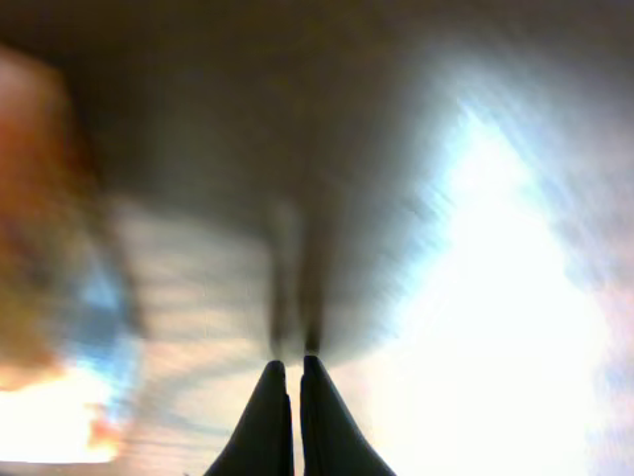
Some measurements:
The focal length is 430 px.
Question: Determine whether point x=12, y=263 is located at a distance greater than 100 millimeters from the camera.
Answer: no

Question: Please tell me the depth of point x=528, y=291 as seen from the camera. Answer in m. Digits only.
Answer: 0.07

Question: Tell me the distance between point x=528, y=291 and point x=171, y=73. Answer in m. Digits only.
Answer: 0.06

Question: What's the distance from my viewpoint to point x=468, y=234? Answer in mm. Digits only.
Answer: 64

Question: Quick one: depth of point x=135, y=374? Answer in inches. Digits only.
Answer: 5

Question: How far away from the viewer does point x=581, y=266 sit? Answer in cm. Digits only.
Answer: 7

